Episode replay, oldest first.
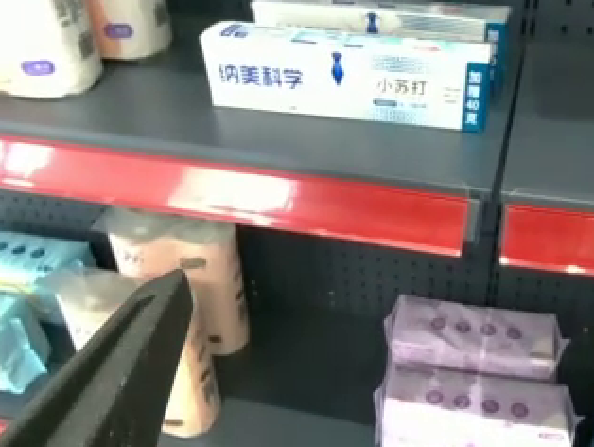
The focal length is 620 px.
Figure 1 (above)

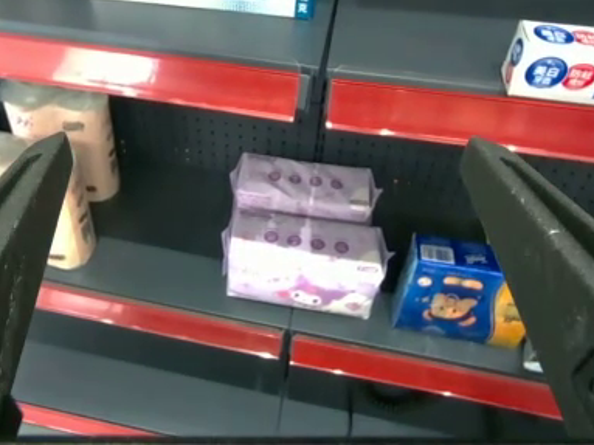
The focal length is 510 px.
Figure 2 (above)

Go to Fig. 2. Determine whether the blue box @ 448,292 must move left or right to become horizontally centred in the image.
left
